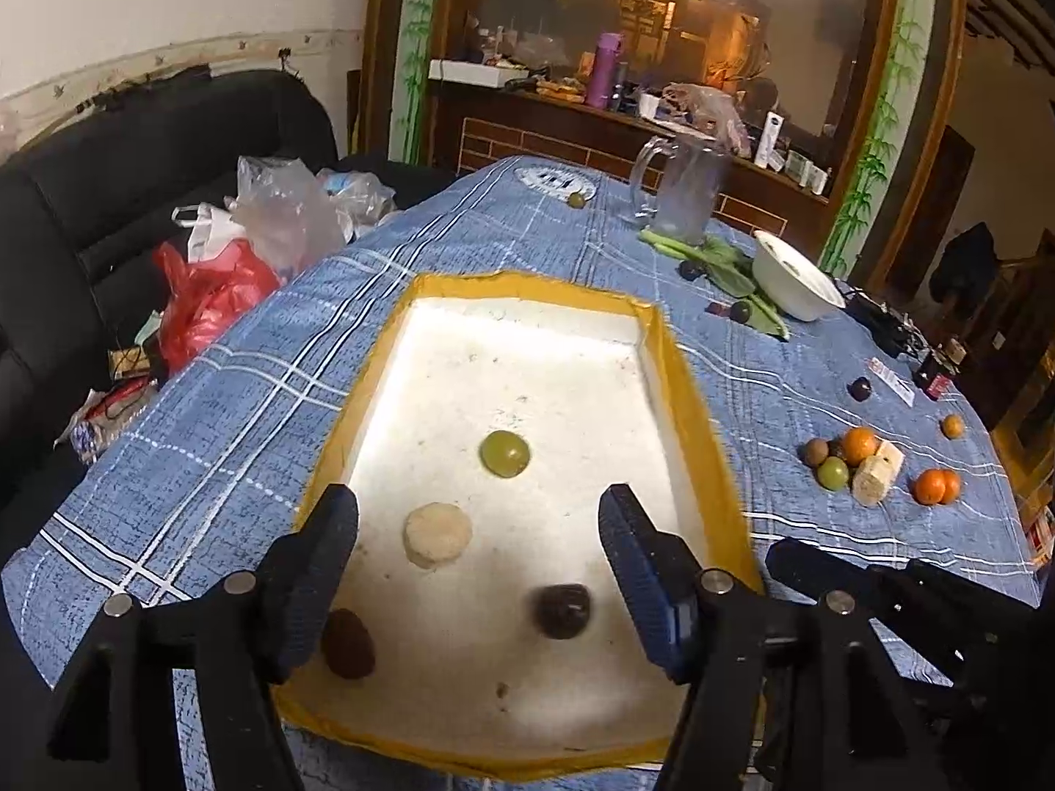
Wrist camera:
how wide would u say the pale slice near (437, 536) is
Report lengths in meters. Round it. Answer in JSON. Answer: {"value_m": 0.03}
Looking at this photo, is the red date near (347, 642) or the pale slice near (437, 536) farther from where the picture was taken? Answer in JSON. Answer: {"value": "pale slice"}
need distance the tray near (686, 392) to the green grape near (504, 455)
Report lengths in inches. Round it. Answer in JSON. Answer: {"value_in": 5}
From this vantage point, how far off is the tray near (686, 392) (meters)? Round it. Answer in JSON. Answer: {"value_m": 0.26}
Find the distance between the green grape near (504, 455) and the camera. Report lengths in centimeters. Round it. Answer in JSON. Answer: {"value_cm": 23}
